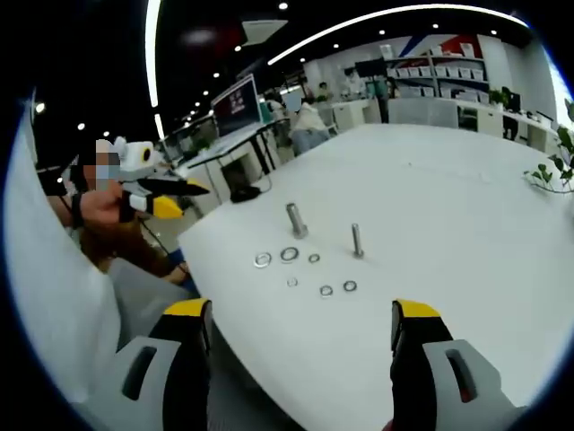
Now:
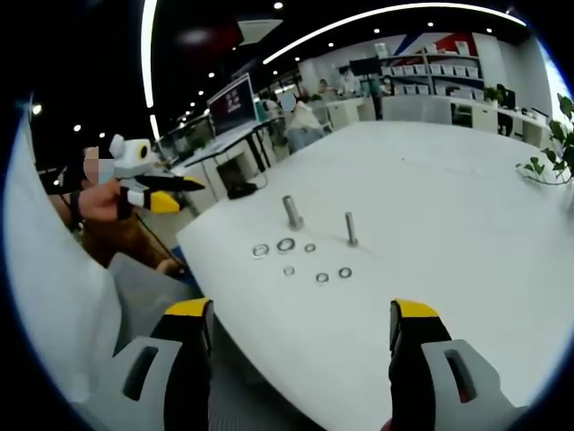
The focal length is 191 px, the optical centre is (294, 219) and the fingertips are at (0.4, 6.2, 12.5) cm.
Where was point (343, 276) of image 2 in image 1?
[347, 289]
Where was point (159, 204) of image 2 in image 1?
[161, 209]
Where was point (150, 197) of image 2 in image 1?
[152, 202]
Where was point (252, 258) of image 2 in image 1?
[254, 266]
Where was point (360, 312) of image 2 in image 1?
[364, 326]
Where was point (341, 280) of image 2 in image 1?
[345, 293]
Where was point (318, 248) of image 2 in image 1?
[323, 258]
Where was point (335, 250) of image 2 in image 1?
[340, 262]
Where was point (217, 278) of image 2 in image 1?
[218, 281]
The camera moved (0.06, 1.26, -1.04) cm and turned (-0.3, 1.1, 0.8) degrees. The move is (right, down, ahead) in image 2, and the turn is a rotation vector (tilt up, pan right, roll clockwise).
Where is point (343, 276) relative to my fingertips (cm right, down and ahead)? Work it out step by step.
Same point in image 1: (347, 289)
Lens distortion: too large to triangulate
Estimated depth ≈ 25.6 cm
Right of the camera ≈ 6.9 cm
Down from the camera ≈ 8.0 cm
Offset = (right, down, depth) - fingertips = (6.9, 8.0, 25.6) - (0.4, 6.2, 12.5) = (6.5, 1.8, 13.1) cm
Between the fingers? no
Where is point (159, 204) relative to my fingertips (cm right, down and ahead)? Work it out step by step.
Same point in image 1: (161, 209)
Lens distortion: too large to triangulate
Estimated depth ≈ 22.3 cm
Right of the camera ≈ -19.3 cm
Down from the camera ≈ -2.2 cm
Offset = (right, down, depth) - fingertips = (-19.3, -2.2, 22.3) - (0.4, 6.2, 12.5) = (-19.7, -8.4, 9.8) cm
Between the fingers? no
